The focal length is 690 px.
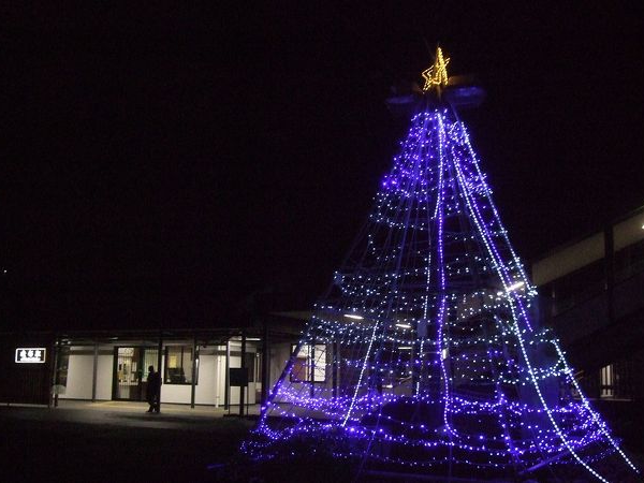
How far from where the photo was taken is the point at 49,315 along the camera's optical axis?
22.6m

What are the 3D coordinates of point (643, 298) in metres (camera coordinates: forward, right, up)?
(13.28, 6.19, -1.11)

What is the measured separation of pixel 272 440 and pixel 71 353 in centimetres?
1640

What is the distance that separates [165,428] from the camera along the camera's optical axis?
15.5 m

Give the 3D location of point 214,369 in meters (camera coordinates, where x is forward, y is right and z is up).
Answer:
(21.56, -3.38, -4.01)

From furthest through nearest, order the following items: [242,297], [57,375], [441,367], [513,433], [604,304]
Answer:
[57,375]
[242,297]
[604,304]
[513,433]
[441,367]

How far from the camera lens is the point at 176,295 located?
2288 centimetres

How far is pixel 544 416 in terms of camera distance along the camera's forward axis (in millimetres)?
9888

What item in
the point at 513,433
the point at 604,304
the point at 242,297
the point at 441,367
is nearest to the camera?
the point at 441,367

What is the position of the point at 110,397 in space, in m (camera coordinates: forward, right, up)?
(23.79, -7.32, -5.39)

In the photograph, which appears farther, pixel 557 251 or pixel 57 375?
pixel 57 375

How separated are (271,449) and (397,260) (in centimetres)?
349

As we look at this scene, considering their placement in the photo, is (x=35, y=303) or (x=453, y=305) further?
(x=35, y=303)

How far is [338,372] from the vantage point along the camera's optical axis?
1289 centimetres

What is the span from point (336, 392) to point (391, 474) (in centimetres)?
414

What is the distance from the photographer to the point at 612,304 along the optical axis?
1244 cm

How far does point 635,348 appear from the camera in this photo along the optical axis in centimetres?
1195

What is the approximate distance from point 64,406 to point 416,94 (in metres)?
17.3

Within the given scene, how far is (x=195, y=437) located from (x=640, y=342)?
340 inches

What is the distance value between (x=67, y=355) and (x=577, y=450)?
19018 mm

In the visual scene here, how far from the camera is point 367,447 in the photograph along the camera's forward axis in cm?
888

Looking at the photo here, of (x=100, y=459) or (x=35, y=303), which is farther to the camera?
(x=35, y=303)

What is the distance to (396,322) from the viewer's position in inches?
425
